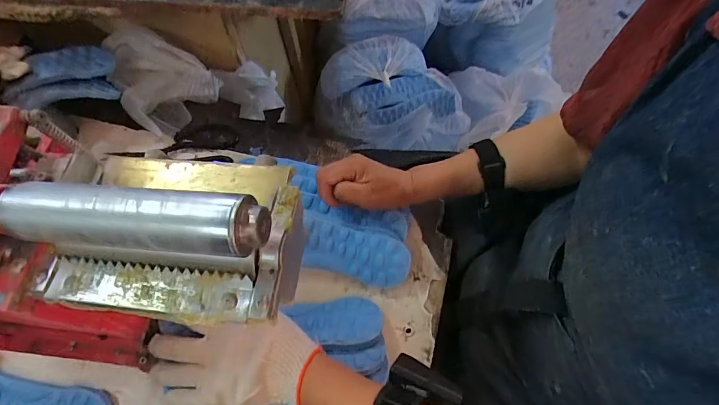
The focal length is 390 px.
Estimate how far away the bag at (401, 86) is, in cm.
91.6
